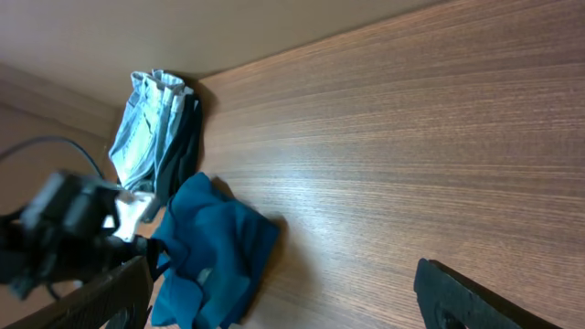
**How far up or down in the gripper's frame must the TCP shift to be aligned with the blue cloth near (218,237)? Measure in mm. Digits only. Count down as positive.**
195

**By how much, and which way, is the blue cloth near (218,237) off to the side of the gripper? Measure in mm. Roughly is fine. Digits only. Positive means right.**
-102

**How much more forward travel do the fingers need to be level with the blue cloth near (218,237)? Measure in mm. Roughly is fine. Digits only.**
263

